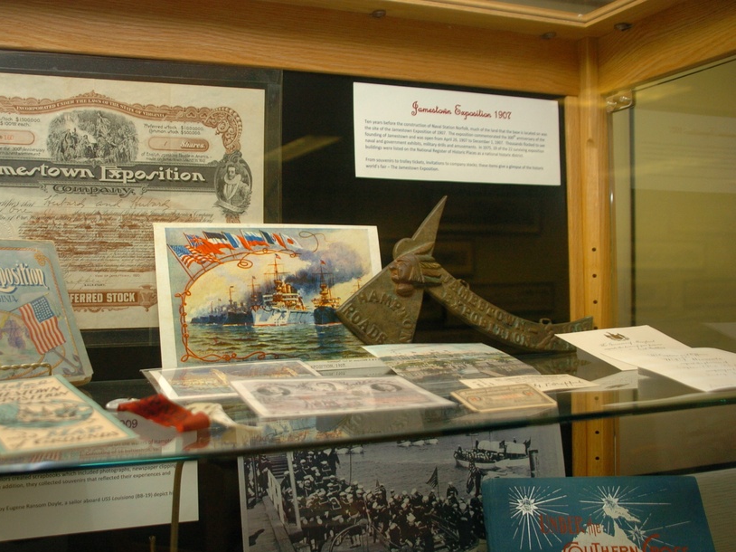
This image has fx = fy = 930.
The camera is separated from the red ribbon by 51.5 centimeters.
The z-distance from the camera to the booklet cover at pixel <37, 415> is 49.3 centimeters.
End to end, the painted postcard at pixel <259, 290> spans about 15.3 centimeters.
